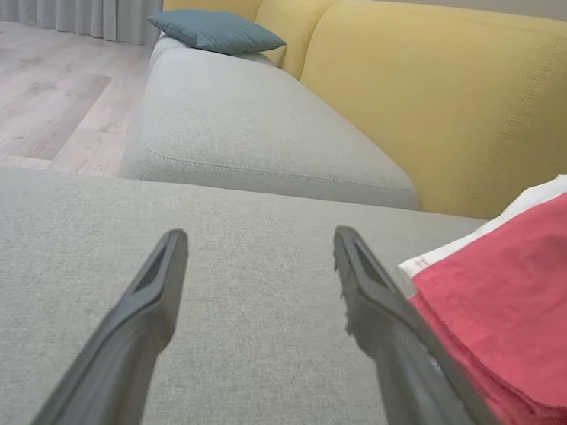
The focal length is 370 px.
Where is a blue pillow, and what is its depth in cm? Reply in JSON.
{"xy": [215, 31], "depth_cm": 156.1}
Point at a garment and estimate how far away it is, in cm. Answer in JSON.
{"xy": [547, 327], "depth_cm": 25.7}
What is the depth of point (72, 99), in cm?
172.9
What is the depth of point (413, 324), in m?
0.07
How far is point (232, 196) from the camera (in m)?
0.44
